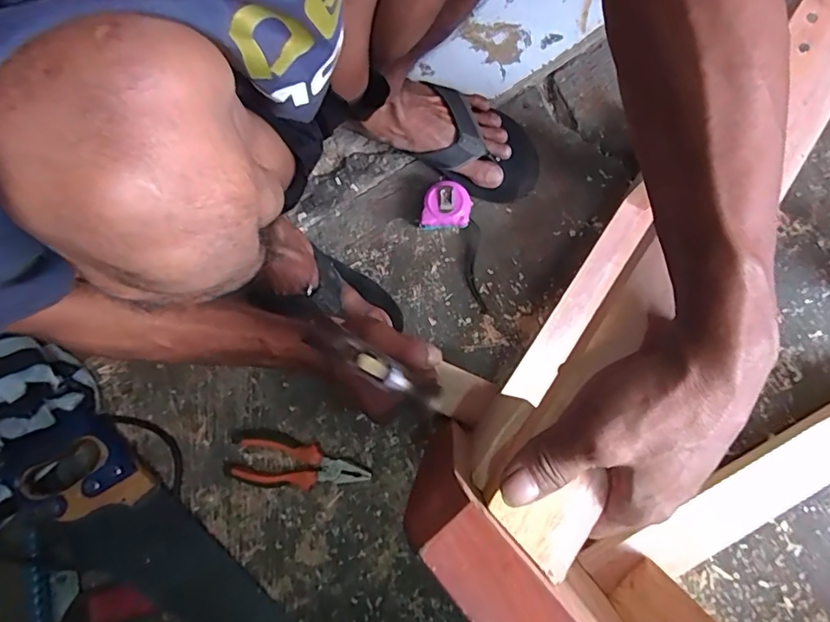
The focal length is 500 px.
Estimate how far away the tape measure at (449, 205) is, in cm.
62.9
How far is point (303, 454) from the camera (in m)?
0.56
